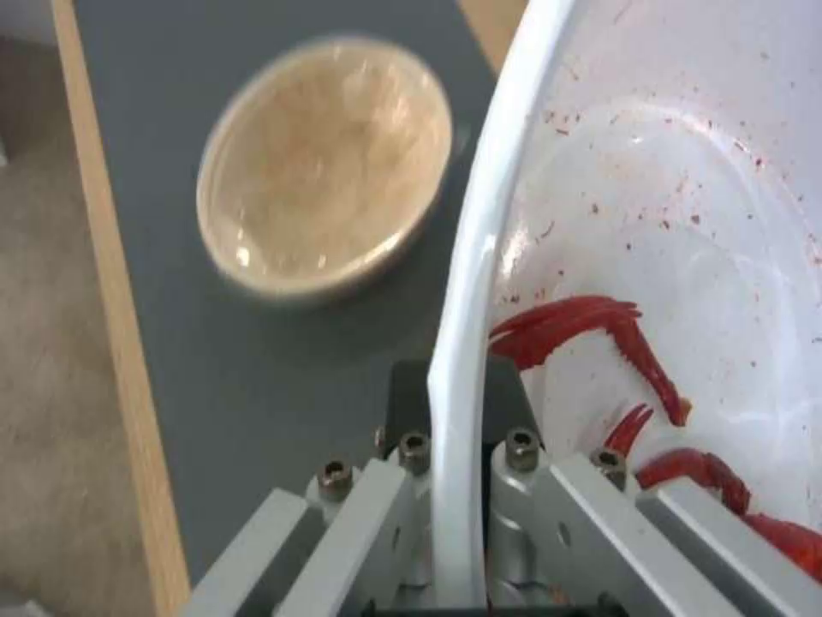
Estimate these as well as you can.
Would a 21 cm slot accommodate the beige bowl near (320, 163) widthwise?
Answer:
yes
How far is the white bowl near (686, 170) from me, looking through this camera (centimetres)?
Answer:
16.4
